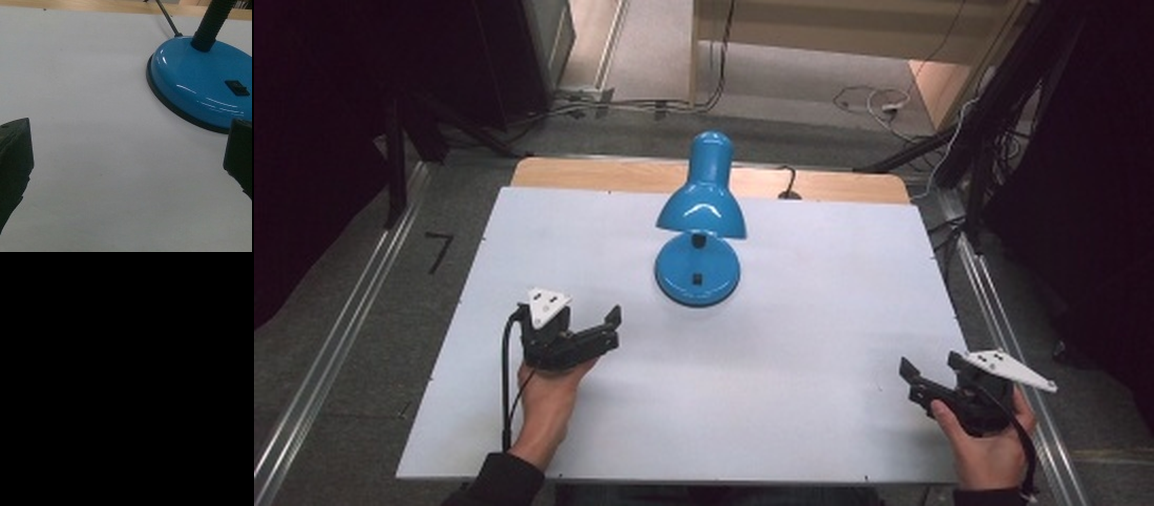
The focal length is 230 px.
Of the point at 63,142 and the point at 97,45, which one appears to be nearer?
the point at 63,142

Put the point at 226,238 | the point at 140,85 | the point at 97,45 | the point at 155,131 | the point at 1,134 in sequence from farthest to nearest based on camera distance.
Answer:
1. the point at 97,45
2. the point at 140,85
3. the point at 155,131
4. the point at 226,238
5. the point at 1,134

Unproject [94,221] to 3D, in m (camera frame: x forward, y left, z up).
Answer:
(0.144, 0.021, -0.061)

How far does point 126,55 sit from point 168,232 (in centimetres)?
20.2

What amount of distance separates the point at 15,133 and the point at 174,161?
13.9 cm

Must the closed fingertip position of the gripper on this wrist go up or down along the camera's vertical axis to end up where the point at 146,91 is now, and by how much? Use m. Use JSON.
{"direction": "up", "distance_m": 0.037}

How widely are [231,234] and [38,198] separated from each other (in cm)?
13.2

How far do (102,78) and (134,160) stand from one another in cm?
10.1

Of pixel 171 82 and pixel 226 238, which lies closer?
pixel 226 238

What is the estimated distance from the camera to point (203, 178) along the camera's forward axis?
0.608 ft

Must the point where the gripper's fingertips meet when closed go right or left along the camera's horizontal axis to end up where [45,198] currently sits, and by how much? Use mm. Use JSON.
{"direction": "left", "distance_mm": 52}

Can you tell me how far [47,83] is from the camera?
0.22 metres

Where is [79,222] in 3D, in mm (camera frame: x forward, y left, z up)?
(141, 30, -61)

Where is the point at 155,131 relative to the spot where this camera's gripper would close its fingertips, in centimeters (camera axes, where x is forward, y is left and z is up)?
(9.5, -2.7, -0.3)

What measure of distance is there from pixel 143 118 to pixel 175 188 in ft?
0.23

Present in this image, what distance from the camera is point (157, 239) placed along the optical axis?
14.6cm

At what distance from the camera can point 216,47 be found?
28.0 cm

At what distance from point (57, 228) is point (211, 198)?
4.44 inches

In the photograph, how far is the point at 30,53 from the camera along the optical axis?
9.45 inches

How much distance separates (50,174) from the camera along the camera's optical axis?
157mm

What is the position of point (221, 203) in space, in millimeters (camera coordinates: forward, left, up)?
(175, -70, -57)

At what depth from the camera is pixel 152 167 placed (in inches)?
7.14

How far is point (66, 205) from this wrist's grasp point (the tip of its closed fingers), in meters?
0.07

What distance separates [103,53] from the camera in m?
0.27

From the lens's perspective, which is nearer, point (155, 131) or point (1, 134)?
point (1, 134)

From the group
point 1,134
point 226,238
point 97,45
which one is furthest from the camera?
point 97,45

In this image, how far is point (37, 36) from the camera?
0.27 m
